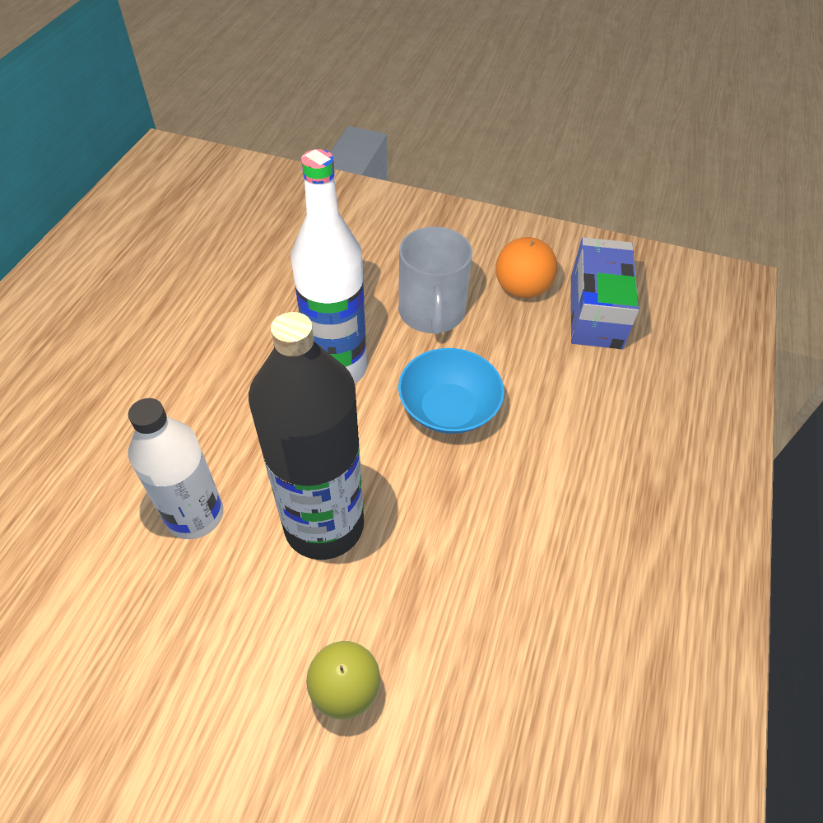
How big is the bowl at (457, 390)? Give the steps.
True size ≈ 12.6 cm
Edge pixels: (398, 390), (503, 390)
Size in the image = 503 - 398 = 105 px
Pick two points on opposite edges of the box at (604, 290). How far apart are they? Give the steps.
True size ≈ 14.6 cm
Edge pixels: (604, 239), (604, 346)
Size in the image = 346 - 239 = 107 px
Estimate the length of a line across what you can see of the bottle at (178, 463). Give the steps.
True size ≈ 6.1 cm
Edge pixels: (143, 483), (202, 451)
Size in the image = √((202 - 143)² + (483 - 451)²) = 67 px
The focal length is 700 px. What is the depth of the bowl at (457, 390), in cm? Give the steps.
Distance from the camera = focal length × true size / size in the image = 700 × 12.6 / 105 = 84.0 cm
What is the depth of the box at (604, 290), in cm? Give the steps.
Distance from the camera = focal length × true size / size in the image = 700 × 14.6 / 107 = 95.5 cm
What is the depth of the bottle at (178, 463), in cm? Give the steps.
Distance from the camera = focal length × true size / size in the image = 700 × 6.1 / 67 = 63.7 cm
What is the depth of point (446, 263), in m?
0.945
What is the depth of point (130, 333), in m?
0.919
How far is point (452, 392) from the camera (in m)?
0.869
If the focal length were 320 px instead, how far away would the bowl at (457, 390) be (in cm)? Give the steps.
Distance from the camera = focal length × true size / size in the image = 320 × 12.6 / 105 = 38.4 cm
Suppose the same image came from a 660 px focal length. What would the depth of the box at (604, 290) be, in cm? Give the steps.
Distance from the camera = focal length × true size / size in the image = 660 × 14.6 / 107 = 90.1 cm
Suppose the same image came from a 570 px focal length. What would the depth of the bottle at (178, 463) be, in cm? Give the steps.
Distance from the camera = focal length × true size / size in the image = 570 × 6.1 / 67 = 51.9 cm
